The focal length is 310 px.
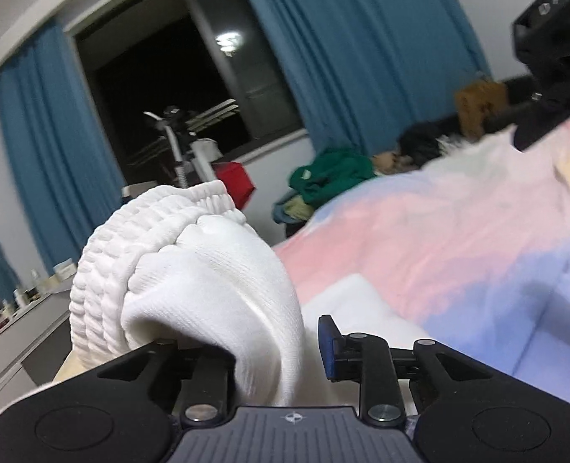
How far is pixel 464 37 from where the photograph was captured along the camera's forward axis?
4.792 ft

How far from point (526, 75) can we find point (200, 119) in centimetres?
198.1

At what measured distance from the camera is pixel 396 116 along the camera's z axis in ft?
5.245

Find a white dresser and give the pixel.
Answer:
(6, 340)

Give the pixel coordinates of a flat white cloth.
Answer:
[358, 303]

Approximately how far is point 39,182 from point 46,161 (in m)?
0.156

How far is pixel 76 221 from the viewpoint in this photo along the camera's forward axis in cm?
169.7

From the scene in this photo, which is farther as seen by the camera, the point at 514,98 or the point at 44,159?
the point at 44,159

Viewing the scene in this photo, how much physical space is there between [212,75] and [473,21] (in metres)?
1.709

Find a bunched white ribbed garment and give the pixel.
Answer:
(191, 286)

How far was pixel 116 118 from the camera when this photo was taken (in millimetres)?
1862

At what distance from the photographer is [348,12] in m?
1.448

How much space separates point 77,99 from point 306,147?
4.943ft

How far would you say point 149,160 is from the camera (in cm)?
204.8

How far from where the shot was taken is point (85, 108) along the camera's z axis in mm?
1631

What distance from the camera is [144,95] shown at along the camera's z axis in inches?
71.80

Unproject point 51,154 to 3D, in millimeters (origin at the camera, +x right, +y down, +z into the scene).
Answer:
(-1532, -527, 1601)

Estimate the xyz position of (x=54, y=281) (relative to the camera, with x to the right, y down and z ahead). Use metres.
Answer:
(-1.419, 0.287, 1.532)

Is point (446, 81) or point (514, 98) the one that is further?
point (446, 81)
